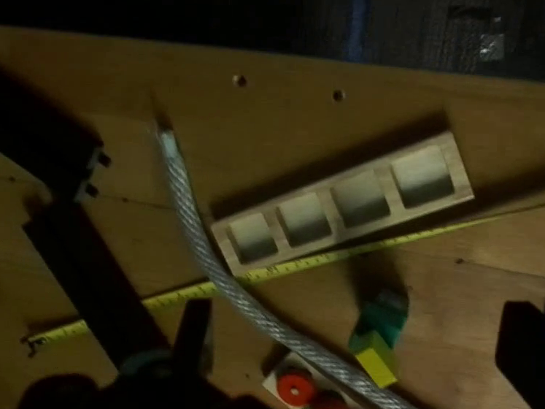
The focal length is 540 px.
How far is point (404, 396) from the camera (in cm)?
49.4
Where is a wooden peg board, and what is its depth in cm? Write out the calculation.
Location: (409, 183)
Endpoints: (222, 251), (462, 164)
Size in pixels = sqrt((462 - 222)^2 + (251 - 164)^2) = 255 px
Physical size ≈ 21.0 cm
Distance from the camera = focal length * physical size / size in pixels = 540 * 21.0 / 255 = 44.5 cm
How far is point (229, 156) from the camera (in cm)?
45.6
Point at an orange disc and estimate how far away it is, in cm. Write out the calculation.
Location: (295, 388)
Endpoints: (287, 369), (304, 405)
Size in pixels = sqrt((304 - 287)^2 + (405 - 369)^2) = 40 px
Physical size ≈ 3.7 cm
Distance from the camera = focal length * physical size / size in pixels = 540 * 3.7 / 40 = 50.0 cm
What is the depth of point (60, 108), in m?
0.487
